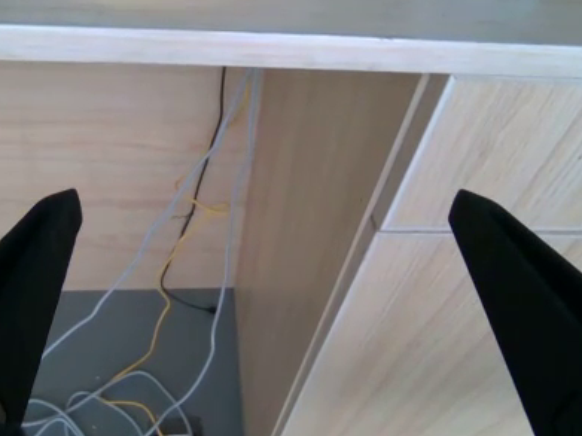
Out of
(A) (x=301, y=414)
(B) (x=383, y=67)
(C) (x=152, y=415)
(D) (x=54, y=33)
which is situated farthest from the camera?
(C) (x=152, y=415)

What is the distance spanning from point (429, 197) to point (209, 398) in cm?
83.2

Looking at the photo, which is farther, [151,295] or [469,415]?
[151,295]

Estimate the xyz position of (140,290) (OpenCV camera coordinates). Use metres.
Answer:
(-0.366, 0.180, 1.158)

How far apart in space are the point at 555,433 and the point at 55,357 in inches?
44.68

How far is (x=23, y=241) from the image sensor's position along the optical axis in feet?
0.312

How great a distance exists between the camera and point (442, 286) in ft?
1.467

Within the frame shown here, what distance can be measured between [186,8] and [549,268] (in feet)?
0.706

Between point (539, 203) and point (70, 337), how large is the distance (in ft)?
3.279

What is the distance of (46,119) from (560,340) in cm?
86.1

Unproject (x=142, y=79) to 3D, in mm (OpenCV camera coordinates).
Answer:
(-238, -219, 766)

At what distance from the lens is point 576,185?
38.2 centimetres

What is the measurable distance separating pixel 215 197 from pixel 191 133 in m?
0.160

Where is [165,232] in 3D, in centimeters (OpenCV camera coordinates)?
(-27.0, 3.5, 103.3)

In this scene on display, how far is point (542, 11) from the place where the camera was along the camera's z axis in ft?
0.955

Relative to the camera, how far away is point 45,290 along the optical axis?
0.098 m

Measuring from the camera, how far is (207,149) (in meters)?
0.879

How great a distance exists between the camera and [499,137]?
12.81 inches

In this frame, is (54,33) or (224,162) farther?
(224,162)

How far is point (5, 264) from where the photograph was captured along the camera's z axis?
0.089 meters

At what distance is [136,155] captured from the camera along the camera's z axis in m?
0.873

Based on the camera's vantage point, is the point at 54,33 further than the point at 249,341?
No

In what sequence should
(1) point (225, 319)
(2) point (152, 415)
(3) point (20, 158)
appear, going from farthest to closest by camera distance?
(1) point (225, 319), (2) point (152, 415), (3) point (20, 158)
